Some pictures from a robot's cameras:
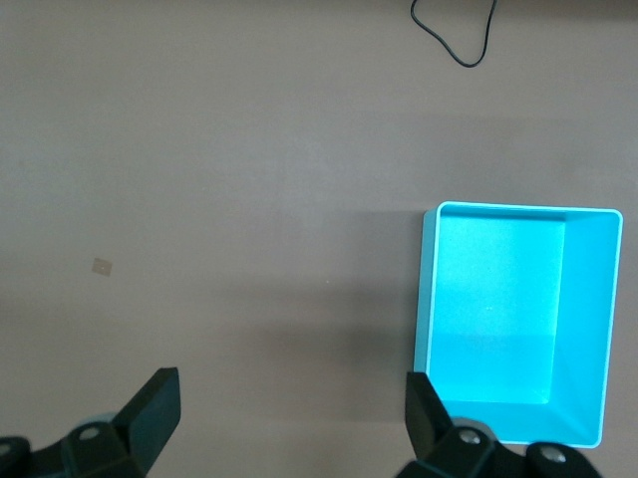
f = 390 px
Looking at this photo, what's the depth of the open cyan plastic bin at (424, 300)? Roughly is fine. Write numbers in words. five hundred fifty-four millimetres
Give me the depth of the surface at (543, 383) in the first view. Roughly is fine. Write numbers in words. six hundred seven millimetres
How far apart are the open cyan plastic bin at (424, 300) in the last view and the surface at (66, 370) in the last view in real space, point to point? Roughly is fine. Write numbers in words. five hundred seventy millimetres
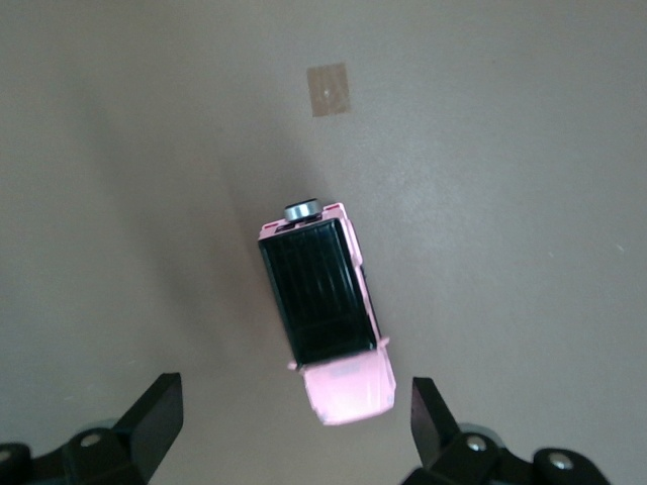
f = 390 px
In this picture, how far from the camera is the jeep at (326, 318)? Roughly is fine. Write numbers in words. one hundred eighty-nine millimetres
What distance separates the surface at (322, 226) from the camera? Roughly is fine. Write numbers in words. one hundred eighty-three millimetres
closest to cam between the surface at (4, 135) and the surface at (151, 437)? the surface at (151, 437)
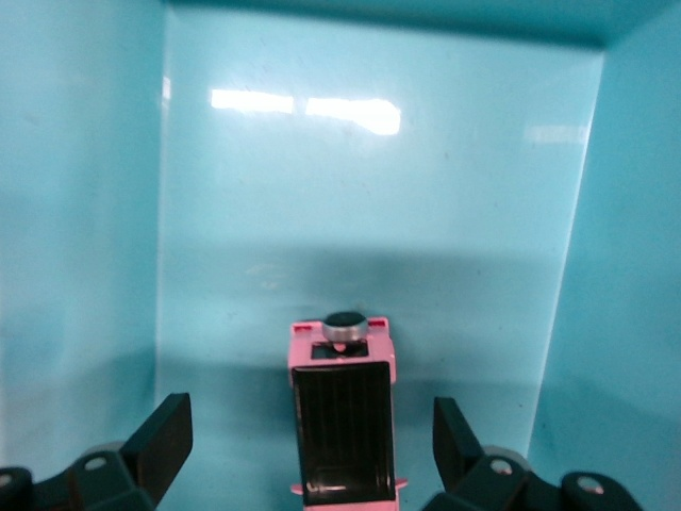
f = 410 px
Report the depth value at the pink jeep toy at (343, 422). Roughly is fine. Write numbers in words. one hundred eighty-one millimetres
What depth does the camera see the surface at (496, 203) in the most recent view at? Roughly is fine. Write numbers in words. two hundred seventeen millimetres
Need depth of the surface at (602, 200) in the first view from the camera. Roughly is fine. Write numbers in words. five hundred ninety millimetres
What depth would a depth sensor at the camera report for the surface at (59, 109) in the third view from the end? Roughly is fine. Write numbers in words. five hundred eighty-three millimetres
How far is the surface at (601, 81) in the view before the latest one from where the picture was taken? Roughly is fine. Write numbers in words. two hundred twenty-six millimetres
